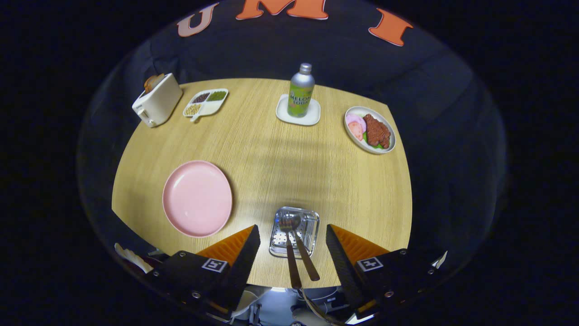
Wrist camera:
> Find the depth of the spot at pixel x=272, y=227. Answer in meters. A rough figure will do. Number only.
0.28
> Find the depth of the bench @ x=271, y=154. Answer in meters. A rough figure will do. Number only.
0.37
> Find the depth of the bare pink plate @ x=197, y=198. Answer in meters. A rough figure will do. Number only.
0.29
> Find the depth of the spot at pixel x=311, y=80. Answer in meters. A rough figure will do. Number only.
0.29
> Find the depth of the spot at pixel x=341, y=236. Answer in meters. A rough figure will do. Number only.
0.11
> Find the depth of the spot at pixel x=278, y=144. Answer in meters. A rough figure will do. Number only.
0.38
